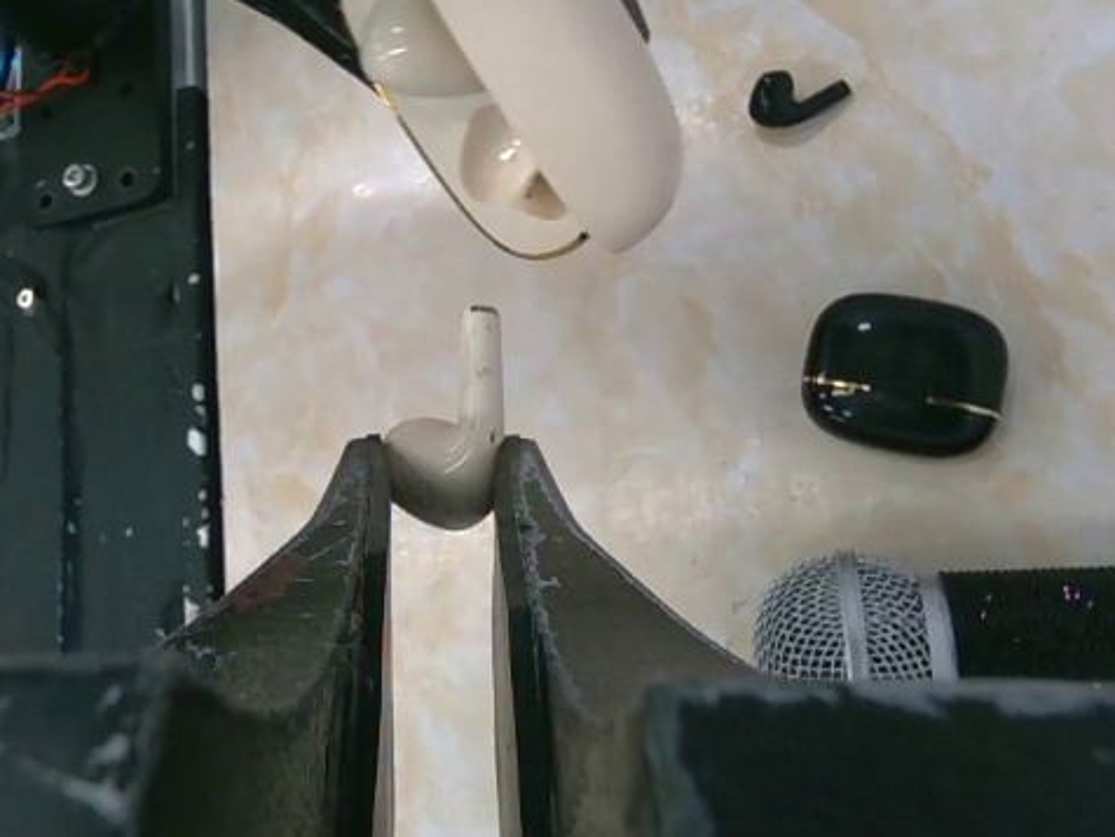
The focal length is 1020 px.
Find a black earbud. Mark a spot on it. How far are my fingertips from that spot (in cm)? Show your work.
Where the fingertips would meet: pixel (456, 461), depth ≈ 14.9 cm
Black earbud: pixel (776, 109), depth ≈ 32.1 cm
Forward = object depth - fingertip depth = 32.1 - 14.9 = 17.2 cm
Right of the fingertips ≈ 9.7 cm
Down from the fingertips ≈ -8.8 cm
Total distance = √(forward² + right² + down²) = √(17.2² + 9.7² + (-8.8)²) = 21.6 cm
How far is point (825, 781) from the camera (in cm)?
3.2
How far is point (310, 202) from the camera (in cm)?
38.4
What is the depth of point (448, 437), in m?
0.138
